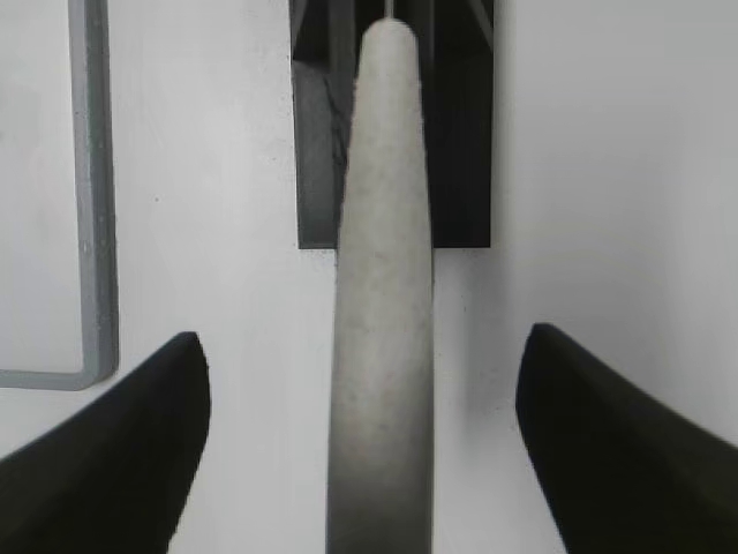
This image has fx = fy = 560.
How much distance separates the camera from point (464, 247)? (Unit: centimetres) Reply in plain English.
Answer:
The estimated depth of point (464, 247) from the camera is 24.5 cm.
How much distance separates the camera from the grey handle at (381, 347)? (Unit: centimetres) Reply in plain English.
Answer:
The estimated depth of the grey handle at (381, 347) from the camera is 9.4 cm.
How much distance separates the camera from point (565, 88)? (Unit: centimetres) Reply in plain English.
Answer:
The estimated depth of point (565, 88) from the camera is 23.5 cm.
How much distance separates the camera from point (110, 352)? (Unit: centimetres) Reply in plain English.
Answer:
The estimated depth of point (110, 352) from the camera is 25.9 cm.
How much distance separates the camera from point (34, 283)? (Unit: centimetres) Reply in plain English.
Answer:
The estimated depth of point (34, 283) from the camera is 25.2 cm.
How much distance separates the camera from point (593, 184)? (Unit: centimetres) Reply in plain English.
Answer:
The estimated depth of point (593, 184) from the camera is 24.1 cm.
